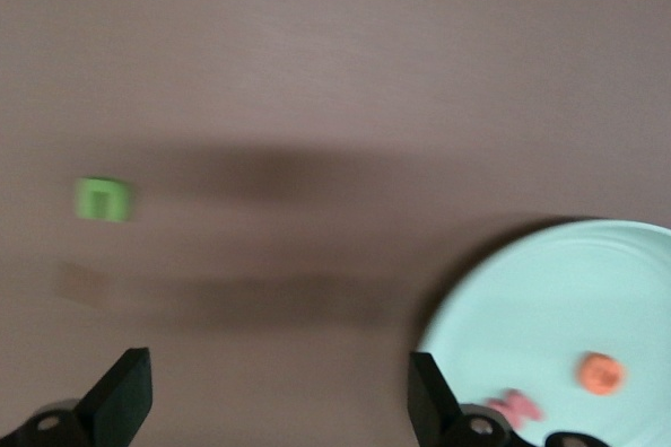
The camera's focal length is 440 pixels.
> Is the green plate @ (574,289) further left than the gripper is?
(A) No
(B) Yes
A
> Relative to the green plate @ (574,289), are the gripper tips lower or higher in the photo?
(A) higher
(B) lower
B
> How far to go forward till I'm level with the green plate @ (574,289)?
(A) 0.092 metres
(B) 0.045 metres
A
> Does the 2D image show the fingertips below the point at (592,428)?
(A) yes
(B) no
B
